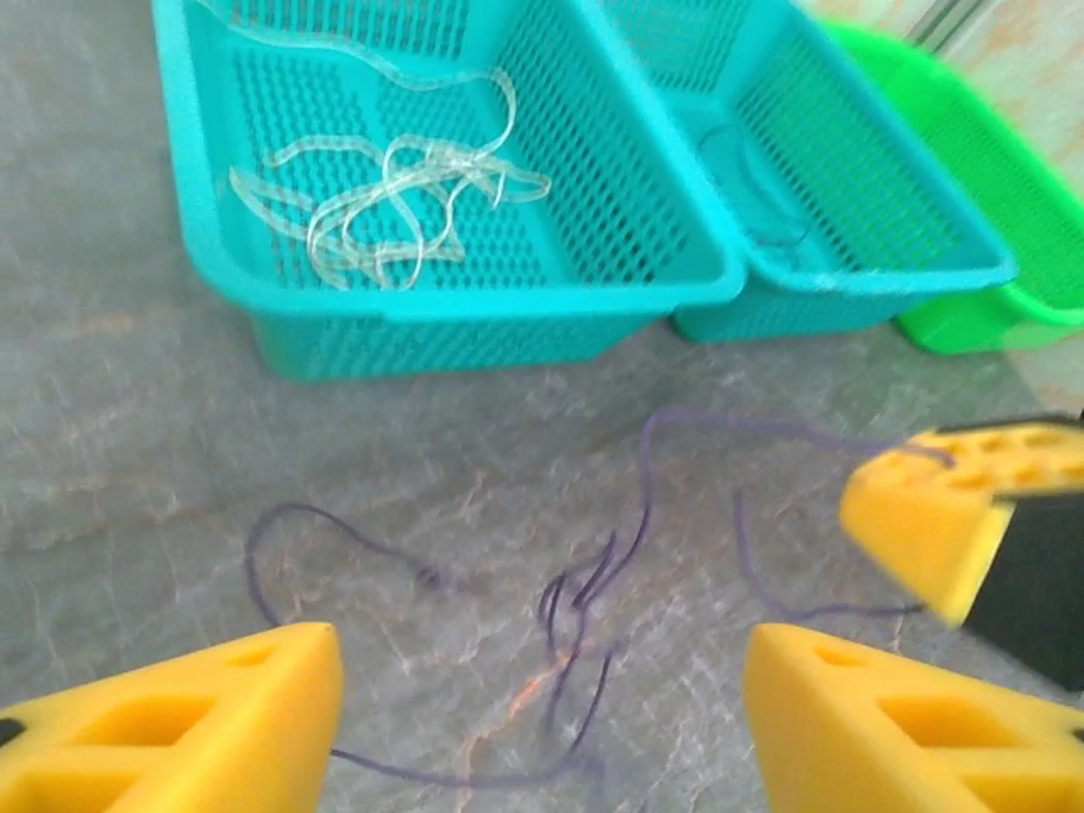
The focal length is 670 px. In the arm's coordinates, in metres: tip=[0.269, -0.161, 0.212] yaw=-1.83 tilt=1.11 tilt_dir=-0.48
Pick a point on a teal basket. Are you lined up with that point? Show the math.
Teal basket: pixel (634, 241)
Spot straight below the gripper: (331, 787)
Error right in the image ≈ 0.118 m
Error up in the image ≈ 0.283 m
Image right, in the arm's axes = (cos(yaw), sin(yaw)) = (cos(-1.83), sin(-1.83)) = (-0.256, -0.967)
Image up, in the arm's axes = (-sin(yaw), cos(yaw)) = (0.967, -0.256)
Move = error right × image right + error up × image up = 0.118 × (-0.256, -0.967) + 0.283 × (0.967, -0.256) = (0.243, -0.187) m
Goal = tip + move = (0.269, -0.161) + (0.243, -0.187) = (0.512, -0.348) m
Length of the move = √(0.243² + (-0.187)²) = 0.307 m
Lined up (within 0.02 m)? 0.307 ≥ 0.02, so no
